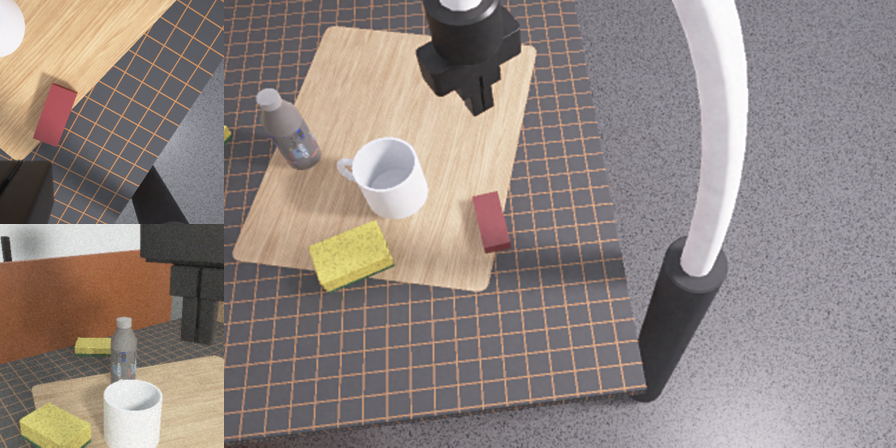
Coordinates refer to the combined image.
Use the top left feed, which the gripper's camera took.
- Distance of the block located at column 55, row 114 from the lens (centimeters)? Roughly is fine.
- 31 cm
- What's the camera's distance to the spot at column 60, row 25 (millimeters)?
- 305 mm
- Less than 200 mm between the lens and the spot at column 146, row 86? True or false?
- false
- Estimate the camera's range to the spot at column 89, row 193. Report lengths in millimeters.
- 368 mm
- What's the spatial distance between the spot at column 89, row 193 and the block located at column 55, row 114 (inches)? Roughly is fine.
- 6 in
